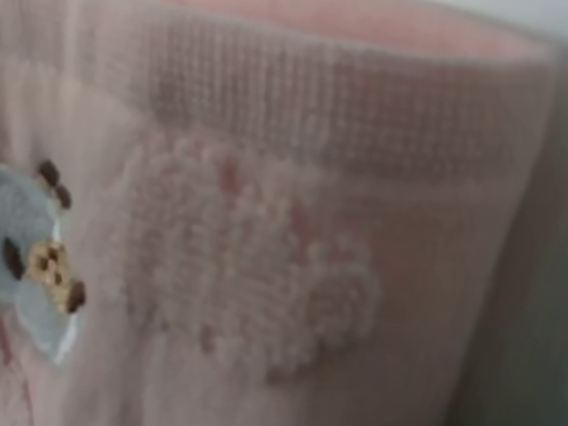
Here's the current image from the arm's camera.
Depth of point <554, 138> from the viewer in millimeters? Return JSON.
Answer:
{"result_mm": 104}
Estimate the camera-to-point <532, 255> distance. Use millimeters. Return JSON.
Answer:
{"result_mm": 107}
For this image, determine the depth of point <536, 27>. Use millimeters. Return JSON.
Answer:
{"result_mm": 106}
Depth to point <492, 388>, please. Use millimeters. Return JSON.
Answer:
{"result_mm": 112}
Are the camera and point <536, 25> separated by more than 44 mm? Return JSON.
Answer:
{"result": true}
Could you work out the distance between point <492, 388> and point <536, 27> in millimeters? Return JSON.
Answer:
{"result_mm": 45}
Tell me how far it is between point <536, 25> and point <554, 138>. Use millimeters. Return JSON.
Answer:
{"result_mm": 14}
